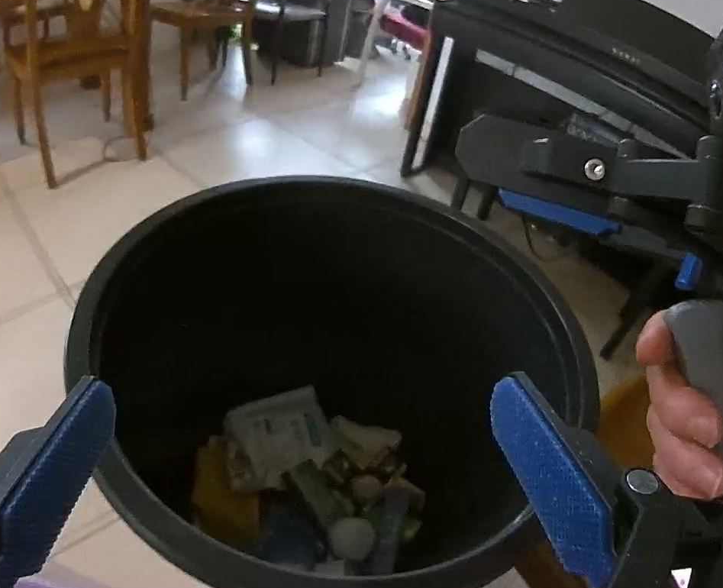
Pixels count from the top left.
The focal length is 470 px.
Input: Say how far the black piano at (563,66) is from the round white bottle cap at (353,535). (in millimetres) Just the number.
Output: 1367
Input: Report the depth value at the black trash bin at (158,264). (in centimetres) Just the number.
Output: 24.0
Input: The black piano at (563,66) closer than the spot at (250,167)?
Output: yes
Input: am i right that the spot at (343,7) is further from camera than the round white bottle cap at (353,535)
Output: yes
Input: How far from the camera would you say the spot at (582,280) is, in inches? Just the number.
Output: 64.5
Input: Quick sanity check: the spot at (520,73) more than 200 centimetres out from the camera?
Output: no
